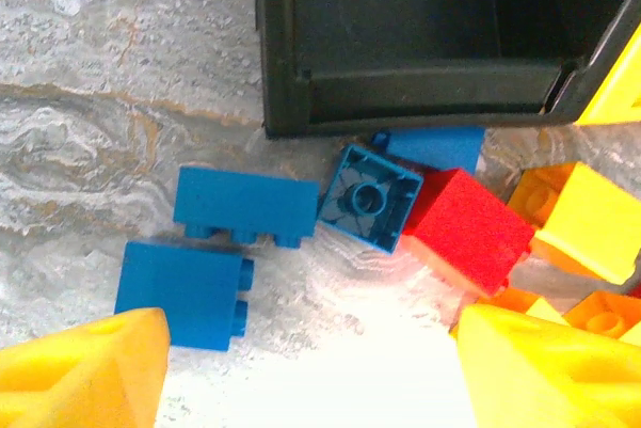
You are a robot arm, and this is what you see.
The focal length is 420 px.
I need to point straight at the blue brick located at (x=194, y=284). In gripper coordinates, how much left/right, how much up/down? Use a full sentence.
Move 0.038 m left and 0.021 m down.

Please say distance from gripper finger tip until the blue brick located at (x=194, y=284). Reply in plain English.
Distance from the fingertips to the blue brick located at (x=194, y=284): 0.059 m.

